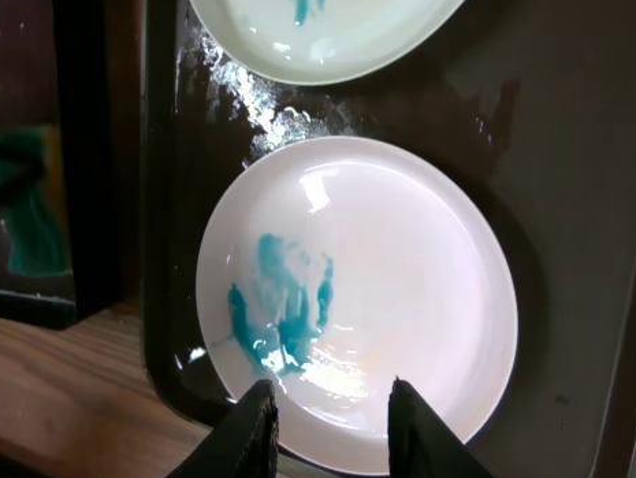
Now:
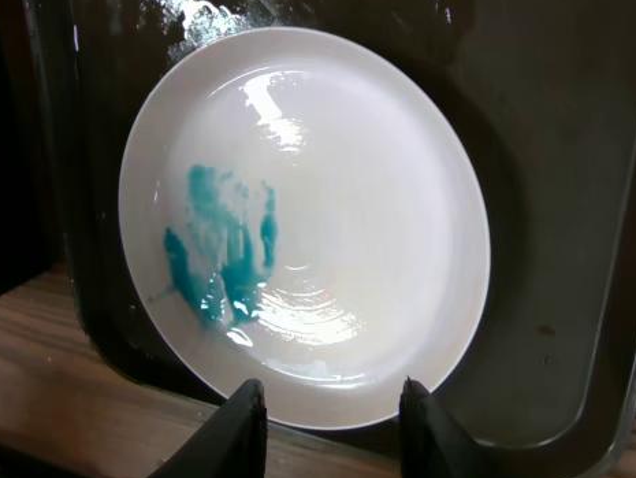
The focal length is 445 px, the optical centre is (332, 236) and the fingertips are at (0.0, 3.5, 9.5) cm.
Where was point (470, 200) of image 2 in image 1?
[502, 285]
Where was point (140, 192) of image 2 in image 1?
[216, 252]
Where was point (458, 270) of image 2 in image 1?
[489, 342]
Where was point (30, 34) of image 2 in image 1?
[141, 116]
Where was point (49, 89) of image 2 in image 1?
[149, 161]
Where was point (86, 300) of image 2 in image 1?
[149, 340]
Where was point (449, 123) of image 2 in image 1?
[486, 222]
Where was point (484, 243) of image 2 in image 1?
[513, 321]
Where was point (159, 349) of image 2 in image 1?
[209, 390]
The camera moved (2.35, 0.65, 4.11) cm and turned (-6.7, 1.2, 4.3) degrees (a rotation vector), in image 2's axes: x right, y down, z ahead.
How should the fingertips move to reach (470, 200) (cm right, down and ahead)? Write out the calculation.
Same point in image 1: (502, 285)
Lens distortion: small
Corrected for the turn = (502, 285) rotated by (6.7, -1.2, -4.3) degrees = (492, 220)
Disparity in x = 492 - 470 = 22 px
Pixels from centre = 492 - 332 = 160 px
Depth = (focal length * move right - pixels from centre * move ahead) / disparity = (445 * 2.35 - 160 * 4.11) / 22 = (1045.75 - 657.6) / 22 = 388.15 / 22 = 17.6 cm
Right of the camera = (x - centre x) * depth / focal length = (470 - 332) * 17.6 / 445 = 5.5 cm
Down from the camera = (y - centre y) * depth / focal length = (200 - 236) * 17.6 / 445 = -1.4 cm
Offset = (right, down, depth) - fingertips = (5.5, -1.4, 17.6) - (0.0, 3.5, 9.5) = (5.5, -4.9, 8.1) cm
Would closing now pinch that exact spot? no
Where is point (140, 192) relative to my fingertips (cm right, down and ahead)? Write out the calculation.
Same point in image 1: (216, 252)
Lens distortion: small
Corrected for the turn = (216, 252) rotated by (6.7, -1.2, -4.3) degrees = (205, 209)
Disparity in x = 205 - 140 = 65 px
Pixels from centre = 205 - 332 = -127 px
Depth = (focal length * move right - pixels from centre * move ahead) / disparity = (445 * 2.35 - (-127) * 4.11) / 65 = (1045.75 - (-521.97)) / 65 = 1567.72 / 65 = 24.1 cm
Right of the camera = (x - centre x) * depth / focal length = (140 - 332) * 24.1 / 445 = -10.4 cm
Down from the camera = (y - centre y) * depth / focal length = (192 - 236) * 24.1 / 445 = -2.4 cm
Offset = (right, down, depth) - fingertips = (-10.4, -2.4, 24.1) - (0.0, 3.5, 9.5) = (-10.4, -5.9, 14.6) cm
Would closing now pinch that exact spot? no
